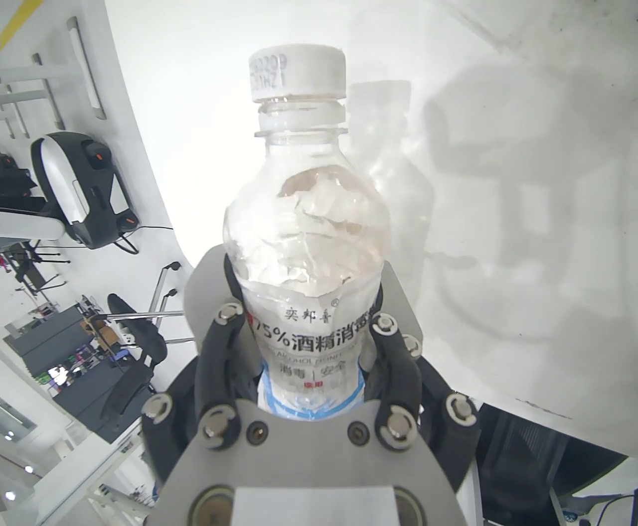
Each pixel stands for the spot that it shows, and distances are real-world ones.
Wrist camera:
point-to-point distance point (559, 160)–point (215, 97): 190 millimeters
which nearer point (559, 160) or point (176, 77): point (559, 160)
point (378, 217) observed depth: 82 millimeters
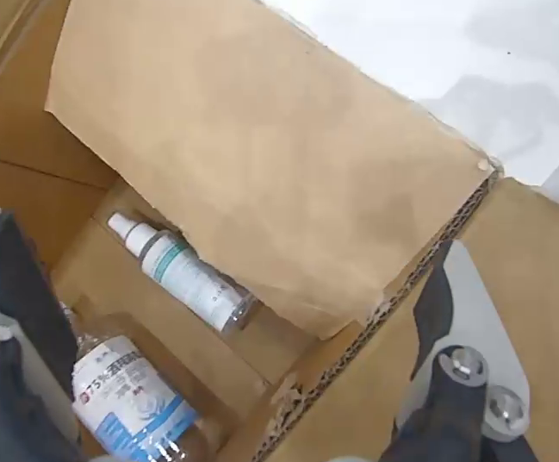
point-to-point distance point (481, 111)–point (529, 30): 71 millimeters
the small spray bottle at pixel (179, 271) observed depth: 301 millimeters
